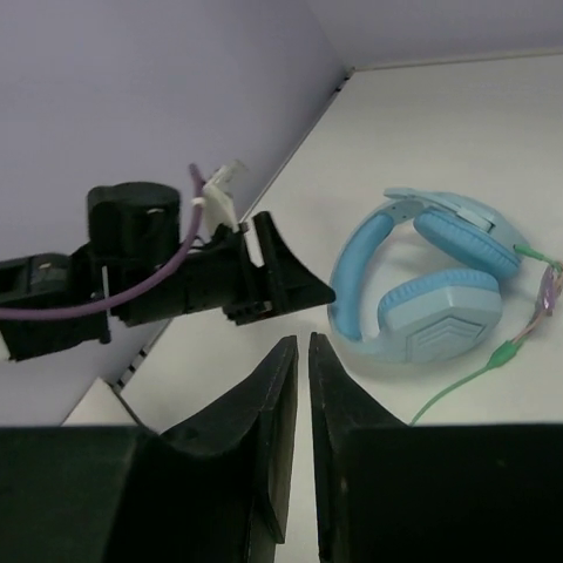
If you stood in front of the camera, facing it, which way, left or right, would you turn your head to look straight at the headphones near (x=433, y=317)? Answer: left
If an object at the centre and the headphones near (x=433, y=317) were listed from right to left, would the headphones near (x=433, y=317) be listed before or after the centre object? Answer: before
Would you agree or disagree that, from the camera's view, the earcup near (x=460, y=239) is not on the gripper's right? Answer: disagree
